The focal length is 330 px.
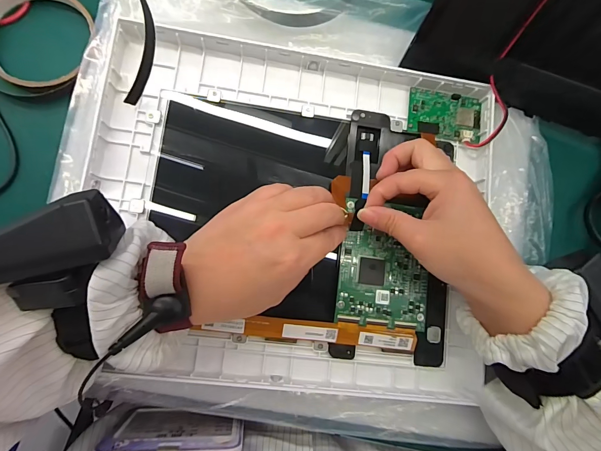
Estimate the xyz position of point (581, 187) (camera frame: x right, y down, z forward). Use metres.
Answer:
(0.261, -0.036, 0.309)

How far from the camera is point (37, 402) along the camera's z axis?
17.6 centimetres

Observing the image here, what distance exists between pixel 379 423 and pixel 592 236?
250 mm

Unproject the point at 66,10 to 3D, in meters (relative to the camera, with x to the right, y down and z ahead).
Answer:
(-0.203, -0.186, 0.289)

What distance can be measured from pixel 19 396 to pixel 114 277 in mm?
81

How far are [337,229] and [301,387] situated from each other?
114 mm

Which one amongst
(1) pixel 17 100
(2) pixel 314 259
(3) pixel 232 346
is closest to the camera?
(2) pixel 314 259

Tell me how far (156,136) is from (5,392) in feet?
0.591

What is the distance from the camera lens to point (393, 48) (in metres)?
0.285

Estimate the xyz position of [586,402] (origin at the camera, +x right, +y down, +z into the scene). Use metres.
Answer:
(0.175, 0.109, 0.205)

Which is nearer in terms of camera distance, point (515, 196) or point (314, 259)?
point (314, 259)

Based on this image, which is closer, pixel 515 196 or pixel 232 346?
pixel 232 346

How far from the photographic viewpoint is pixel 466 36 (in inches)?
9.89

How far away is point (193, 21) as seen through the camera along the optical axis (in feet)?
0.860

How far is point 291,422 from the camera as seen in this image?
0.816ft

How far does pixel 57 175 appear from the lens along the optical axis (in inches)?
9.82

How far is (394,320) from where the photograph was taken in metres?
0.251

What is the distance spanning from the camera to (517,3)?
0.739ft

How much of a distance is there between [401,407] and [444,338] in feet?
0.205

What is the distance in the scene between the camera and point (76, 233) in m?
0.155

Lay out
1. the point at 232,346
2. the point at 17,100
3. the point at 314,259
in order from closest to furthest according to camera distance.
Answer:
the point at 314,259, the point at 232,346, the point at 17,100

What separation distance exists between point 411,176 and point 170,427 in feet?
0.861
